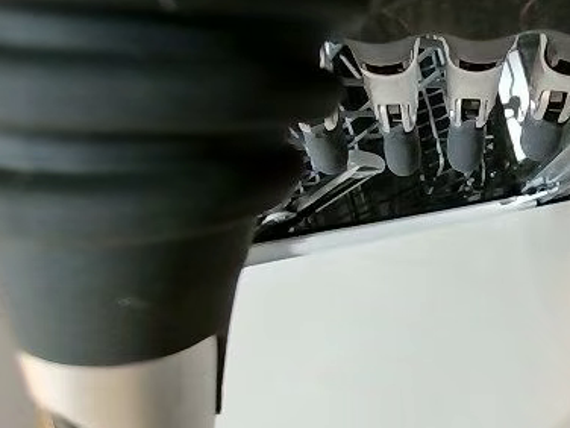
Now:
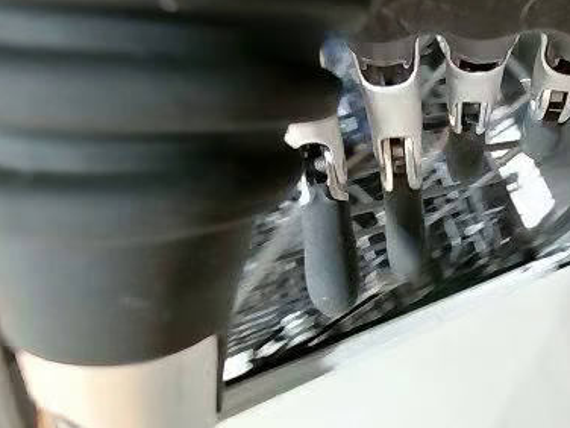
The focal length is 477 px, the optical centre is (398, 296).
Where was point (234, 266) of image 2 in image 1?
on the gripper
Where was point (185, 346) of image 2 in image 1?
on the gripper
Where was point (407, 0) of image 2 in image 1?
on the gripper
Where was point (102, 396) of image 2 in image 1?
on the gripper
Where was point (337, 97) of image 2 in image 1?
on the gripper
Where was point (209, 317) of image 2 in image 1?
on the gripper
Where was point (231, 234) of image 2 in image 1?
on the gripper
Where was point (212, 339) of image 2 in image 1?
on the gripper
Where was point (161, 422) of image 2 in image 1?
on the gripper
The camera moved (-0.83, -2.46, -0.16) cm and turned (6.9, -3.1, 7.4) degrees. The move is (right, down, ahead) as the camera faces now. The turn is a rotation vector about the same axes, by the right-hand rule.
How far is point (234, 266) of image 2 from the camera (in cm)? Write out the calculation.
Match in image 1: it moves with the camera, so can't triangulate
Estimated depth ≈ 6.5 cm
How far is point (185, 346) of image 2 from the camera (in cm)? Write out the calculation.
Match in image 1: it moves with the camera, so can't triangulate
Estimated depth ≈ 6.6 cm
